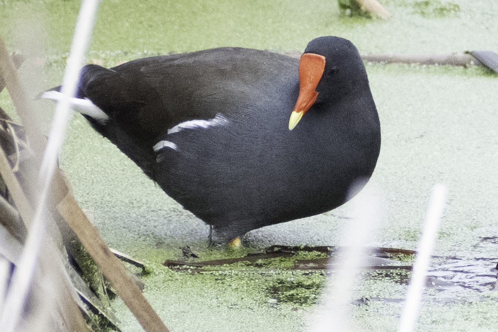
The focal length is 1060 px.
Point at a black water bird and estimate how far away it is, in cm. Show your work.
Location: (242, 128)
Edge pixels: (43, 96), (379, 143)
Size in pixels = √((379 - 43)² + (143 - 96)²) = 339 px
True size ≈ 22.0 cm
Depth = focal length · true size / size in pixels = 1060 · 22.0 / 339 = 68.8 cm
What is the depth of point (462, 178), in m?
0.81
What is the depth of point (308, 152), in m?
0.67
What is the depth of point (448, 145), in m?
0.87
